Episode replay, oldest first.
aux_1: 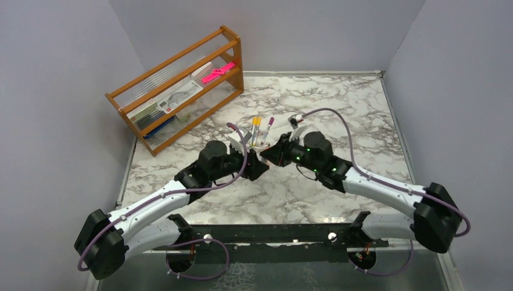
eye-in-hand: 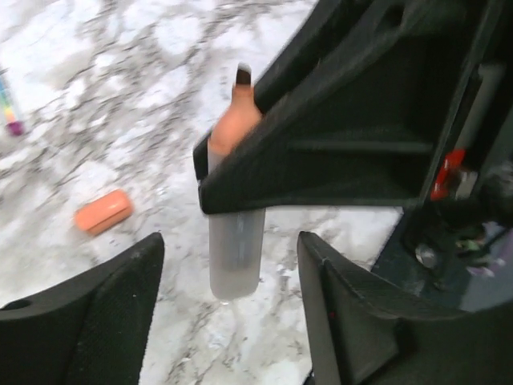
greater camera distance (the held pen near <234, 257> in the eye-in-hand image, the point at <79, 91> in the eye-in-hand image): the point at <79, 91> in the eye-in-hand image
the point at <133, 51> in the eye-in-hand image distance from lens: 34.4cm
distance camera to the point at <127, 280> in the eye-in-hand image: 10.0cm
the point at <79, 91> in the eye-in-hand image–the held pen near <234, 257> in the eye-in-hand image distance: 25.0cm
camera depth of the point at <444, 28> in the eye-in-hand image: 9.5cm
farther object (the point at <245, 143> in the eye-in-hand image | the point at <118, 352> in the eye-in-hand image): the point at <245, 143> in the eye-in-hand image
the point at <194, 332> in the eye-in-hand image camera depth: 28.5cm
